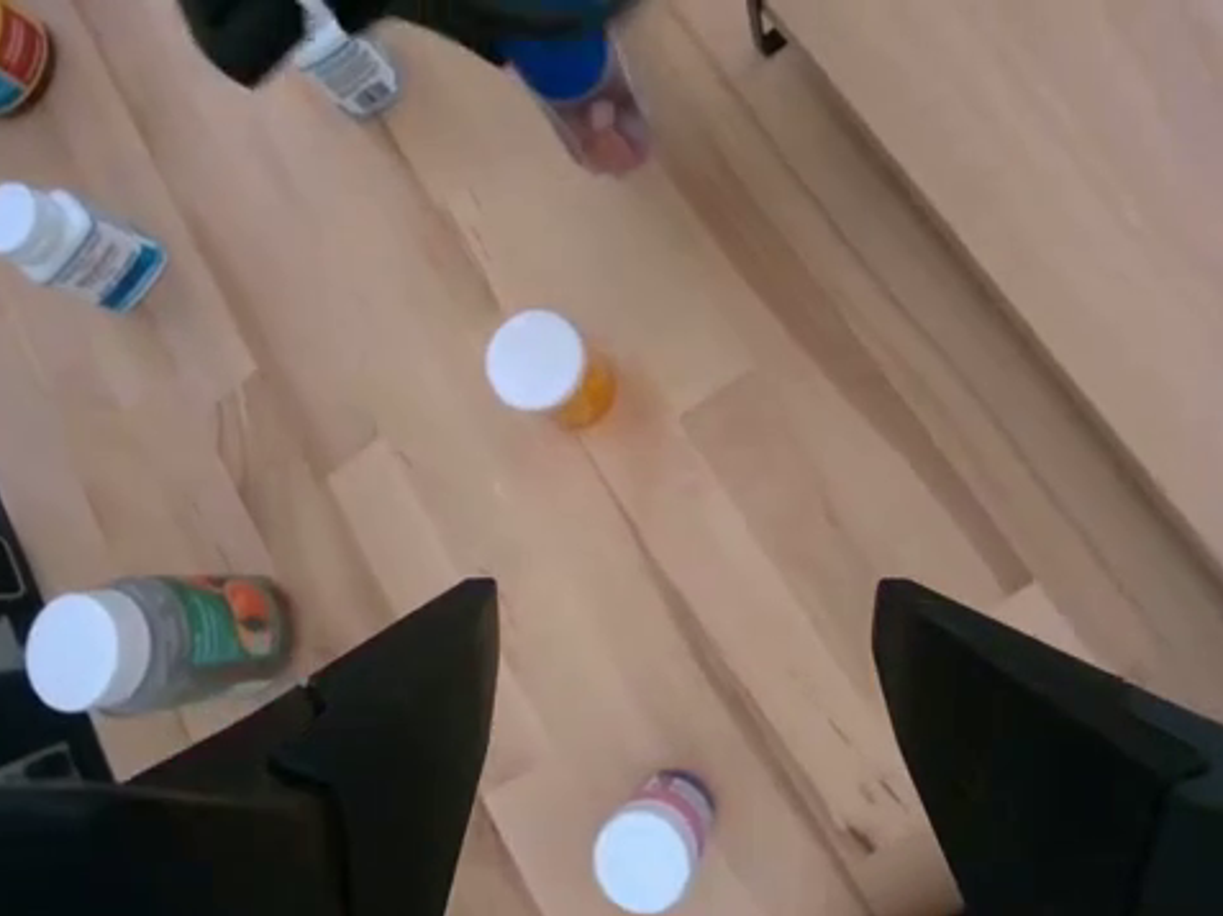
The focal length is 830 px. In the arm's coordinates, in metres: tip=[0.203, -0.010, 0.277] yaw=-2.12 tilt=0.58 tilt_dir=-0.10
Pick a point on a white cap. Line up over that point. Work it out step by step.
White cap: pixel (91, 632)
Going straight down, the gripper lands at: (812, 602)
Offset right in the picture ≈ -0.289 m
Offset up in the picture ≈ -0.013 m
Picture right, in the arm's axes = (cos(yaw), sin(yaw)) = (cos(-2.12), sin(-2.12)) = (-0.522, -0.853)
Picture up, in the arm's axes = (-sin(yaw), cos(yaw)) = (0.853, -0.522)
Move = offset right × picture right + offset up × picture up = -0.289 × (-0.522, -0.853) + (-0.013) × (0.853, -0.522) = (0.140, 0.253) m
New position = tip + move = (0.203, -0.010) + (0.140, 0.253) = (0.343, 0.243) m
Distance to move = √(0.140² + 0.253²) = 0.289 m
Lined up before the move (within 0.02 m)? 0.289 ≥ 0.02, so no
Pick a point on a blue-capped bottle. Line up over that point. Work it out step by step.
Blue-capped bottle: pixel (575, 73)
Going straight down, the gripper lands at: (812, 602)
Offset right in the picture ≈ -0.072 m
Offset up in the picture ≈ 0.195 m
Picture right, in the arm's axes = (cos(yaw), sin(yaw)) = (cos(-2.12), sin(-2.12)) = (-0.522, -0.853)
Picture up, in the arm's axes = (-sin(yaw), cos(yaw)) = (0.853, -0.522)
Move = offset right × picture right + offset up × picture up = -0.072 × (-0.522, -0.853) + 0.195 × (0.853, -0.522) = (0.204, -0.040) m
New position = tip + move = (0.203, -0.010) + (0.204, -0.040) = (0.407, -0.050) m
Distance to move = √(0.204² + (-0.040)²) = 0.208 m
Lined up before the move (within 0.02 m)? 0.208 ≥ 0.02, so no
